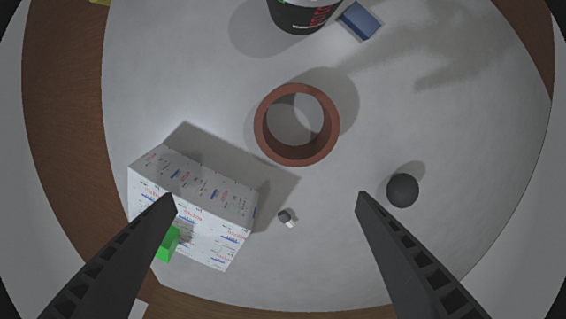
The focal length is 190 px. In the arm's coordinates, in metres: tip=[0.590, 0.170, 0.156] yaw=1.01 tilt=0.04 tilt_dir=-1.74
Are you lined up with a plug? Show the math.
Plug: at (286, 218)
Spot straight below the gripper: (276, 128)
Error right in the picture ≈ 0.014 m
Error up in the picture ≈ -0.143 m
Picture right, in the arm's axes = (cos(yaw), sin(yaw)) = (cos(1.01), sin(1.01)) = (0.532, 0.847)
Picture up, in the arm's axes = (-sin(yaw), cos(yaw)) = (-0.847, 0.532)
Move = error right · picture right + error up · picture up = 0.014 · (0.532, 0.847) + (-0.143) · (-0.847, 0.532) = (0.129, -0.064) m
New position = tip + move = (0.590, 0.170) + (0.129, -0.064) = (0.719, 0.106) m
Length of the move = √(0.129² + (-0.064)²) = 0.144 m
Lined up (within 0.02 m)? 0.144 ≥ 0.02, so no
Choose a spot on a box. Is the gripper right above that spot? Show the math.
Box: at (198, 202)
Spot straight below the gripper: (276, 128)
Error right in the picture ≈ -0.091 m
Error up in the picture ≈ -0.067 m
Picture right, in the arm's axes = (cos(yaw), sin(yaw)) = (cos(1.01), sin(1.01)) = (0.532, 0.847)
Picture up, in the arm's axes = (-sin(yaw), cos(yaw)) = (-0.847, 0.532)
Move = error right · picture right + error up · picture up = -0.091 · (0.532, 0.847) + (-0.067) · (-0.847, 0.532) = (0.008, -0.113) m
New position = tip + move = (0.590, 0.170) + (0.008, -0.113) = (0.598, 0.057) m
Length of the move = √(0.008² + (-0.113)²) = 0.113 m
Lined up (within 0.02 m)? 0.113 ≥ 0.02, so no
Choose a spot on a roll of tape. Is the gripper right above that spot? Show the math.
Roll of tape: at (303, 151)
Spot straight below the gripper: (276, 128)
Error right in the picture ≈ 0.036 m
Error up in the picture ≈ -0.023 m
Picture right, in the arm's axes = (cos(yaw), sin(yaw)) = (cos(1.01), sin(1.01)) = (0.532, 0.847)
Picture up, in the arm's axes = (-sin(yaw), cos(yaw)) = (-0.847, 0.532)
Move = error right · picture right + error up · picture up = 0.036 · (0.532, 0.847) + (-0.023) · (-0.847, 0.532) = (0.039, 0.018) m
New position = tip + move = (0.590, 0.170) + (0.039, 0.018) = (0.629, 0.188) m
Length of the move = √(0.039² + 0.018²) = 0.043 m
Lined up (within 0.02 m)? 0.043 ≥ 0.02, so no
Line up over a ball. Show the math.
Ball: at (402, 190)
Spot straight below the gripper: (276, 128)
Error right in the picture ≈ 0.184 m
Error up in the picture ≈ -0.072 m
Picture right, in the arm's axes = (cos(yaw), sin(yaw)) = (cos(1.01), sin(1.01)) = (0.532, 0.847)
Picture up, in the arm's axes = (-sin(yaw), cos(yaw)) = (-0.847, 0.532)
Move = error right · picture right + error up · picture up = 0.184 · (0.532, 0.847) + (-0.072) · (-0.847, 0.532) = (0.159, 0.118) m
New position = tip + move = (0.590, 0.170) + (0.159, 0.118) = (0.749, 0.288) m
Length of the move = √(0.159² + 0.118²) = 0.198 m
Lined up before the move (within 0.02 m)? 0.198 ≥ 0.02, so no
